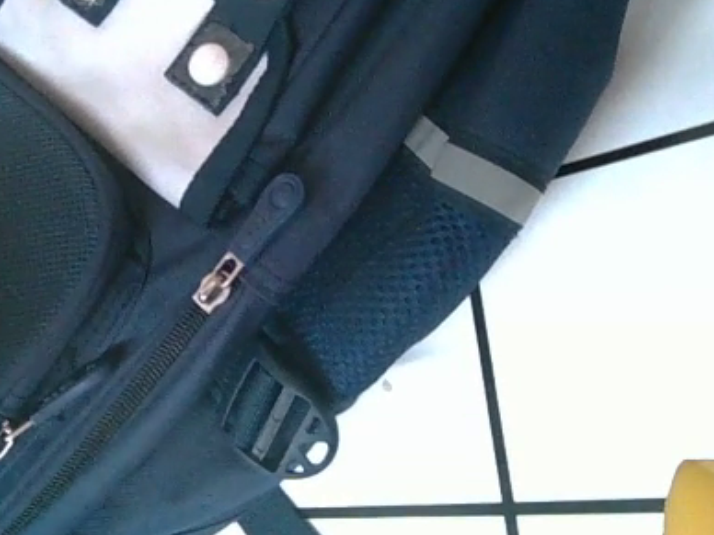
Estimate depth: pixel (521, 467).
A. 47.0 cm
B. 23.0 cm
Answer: B.
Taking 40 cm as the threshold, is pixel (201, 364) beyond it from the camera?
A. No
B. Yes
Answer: A.
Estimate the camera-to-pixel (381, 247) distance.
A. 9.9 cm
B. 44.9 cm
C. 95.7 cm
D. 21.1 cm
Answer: D.
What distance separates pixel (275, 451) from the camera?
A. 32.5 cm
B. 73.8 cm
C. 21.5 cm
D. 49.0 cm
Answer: C.
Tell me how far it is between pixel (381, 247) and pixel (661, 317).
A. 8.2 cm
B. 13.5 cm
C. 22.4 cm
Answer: A.
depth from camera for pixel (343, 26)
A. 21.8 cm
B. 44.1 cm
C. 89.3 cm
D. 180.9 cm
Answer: A.
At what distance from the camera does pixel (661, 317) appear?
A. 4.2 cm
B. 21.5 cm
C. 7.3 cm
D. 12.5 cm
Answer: B.
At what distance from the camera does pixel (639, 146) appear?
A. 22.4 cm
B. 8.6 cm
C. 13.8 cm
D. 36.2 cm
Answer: A.
